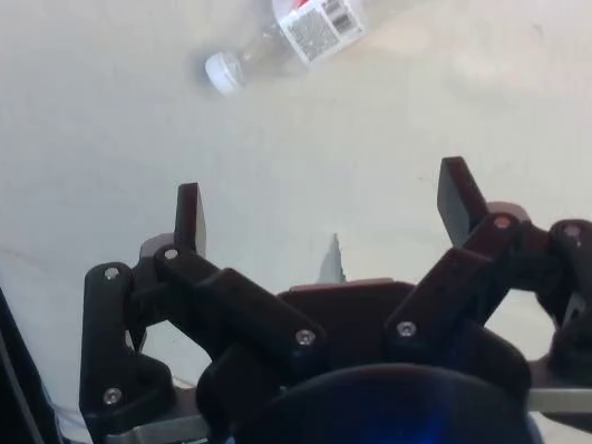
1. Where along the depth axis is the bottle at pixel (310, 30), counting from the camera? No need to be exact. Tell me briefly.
It's about 48 centimeters away.
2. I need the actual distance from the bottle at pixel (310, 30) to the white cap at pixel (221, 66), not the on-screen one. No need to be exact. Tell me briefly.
8 centimeters
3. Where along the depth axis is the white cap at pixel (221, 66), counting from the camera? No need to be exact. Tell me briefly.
Looks like 53 centimeters.
